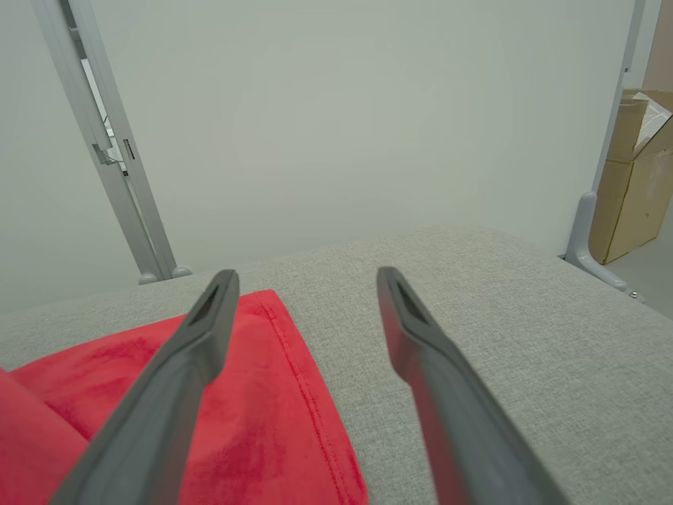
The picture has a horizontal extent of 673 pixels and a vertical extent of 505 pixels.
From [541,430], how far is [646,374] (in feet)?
0.316

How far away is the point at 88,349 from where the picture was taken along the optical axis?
10.14 inches

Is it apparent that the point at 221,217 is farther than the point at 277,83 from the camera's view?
Yes

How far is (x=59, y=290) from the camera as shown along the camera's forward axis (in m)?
0.631

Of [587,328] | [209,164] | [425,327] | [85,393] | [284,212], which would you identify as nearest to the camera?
[425,327]

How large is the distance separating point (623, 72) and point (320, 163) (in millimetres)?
647

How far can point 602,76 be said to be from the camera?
2.415ft

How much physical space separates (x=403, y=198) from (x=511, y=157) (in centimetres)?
24.2

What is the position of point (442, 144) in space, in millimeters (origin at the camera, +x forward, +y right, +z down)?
(712, 208, -213)

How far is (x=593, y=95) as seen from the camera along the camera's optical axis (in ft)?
2.455

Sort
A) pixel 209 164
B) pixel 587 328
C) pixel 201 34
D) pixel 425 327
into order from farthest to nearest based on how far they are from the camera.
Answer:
pixel 209 164 > pixel 201 34 > pixel 587 328 > pixel 425 327

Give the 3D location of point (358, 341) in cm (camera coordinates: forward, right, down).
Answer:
(27.7, 1.7, 7.0)

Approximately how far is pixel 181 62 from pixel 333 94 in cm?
26.0

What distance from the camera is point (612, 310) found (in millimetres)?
308

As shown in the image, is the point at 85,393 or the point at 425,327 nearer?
the point at 425,327

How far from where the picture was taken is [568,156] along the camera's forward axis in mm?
800

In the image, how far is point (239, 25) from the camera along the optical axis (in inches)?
20.90

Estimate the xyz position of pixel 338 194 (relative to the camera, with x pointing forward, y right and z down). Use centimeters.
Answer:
(70.1, 0.4, -11.6)

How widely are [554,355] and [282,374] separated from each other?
193 millimetres

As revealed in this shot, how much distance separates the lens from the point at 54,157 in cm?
53.2

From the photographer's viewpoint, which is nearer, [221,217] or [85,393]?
[85,393]

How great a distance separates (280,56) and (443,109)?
32.0 centimetres

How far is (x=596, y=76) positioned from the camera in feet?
2.403
